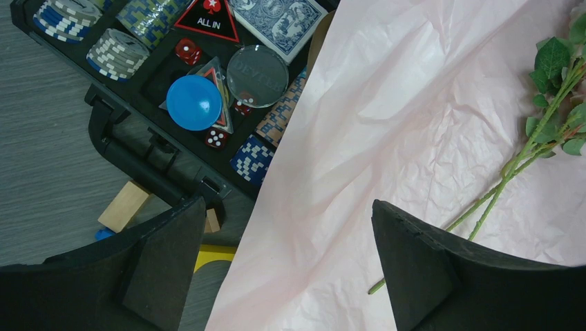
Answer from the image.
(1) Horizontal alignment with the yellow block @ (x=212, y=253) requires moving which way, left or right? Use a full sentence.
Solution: Relative to the gripper, the yellow block @ (x=212, y=253) is on the left.
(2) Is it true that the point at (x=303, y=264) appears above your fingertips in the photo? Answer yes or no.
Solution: No.
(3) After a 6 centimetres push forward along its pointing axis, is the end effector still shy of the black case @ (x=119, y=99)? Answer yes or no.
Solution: yes
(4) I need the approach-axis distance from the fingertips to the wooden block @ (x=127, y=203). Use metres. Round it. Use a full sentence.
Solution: For the fingertips to be even with the wooden block @ (x=127, y=203), the arm must advance 0.08 metres.
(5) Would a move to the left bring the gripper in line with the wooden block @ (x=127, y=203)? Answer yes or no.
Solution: yes
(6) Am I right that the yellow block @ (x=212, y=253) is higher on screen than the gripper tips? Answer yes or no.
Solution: No.
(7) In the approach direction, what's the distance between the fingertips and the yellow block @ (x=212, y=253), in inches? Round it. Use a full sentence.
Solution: Measured along the approach axis, the fingertips are short of the yellow block @ (x=212, y=253) by 2 inches.
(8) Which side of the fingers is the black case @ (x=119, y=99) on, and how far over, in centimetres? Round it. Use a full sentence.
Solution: The side-to-side move that centers the gripper on the black case @ (x=119, y=99) is 15 centimetres left.
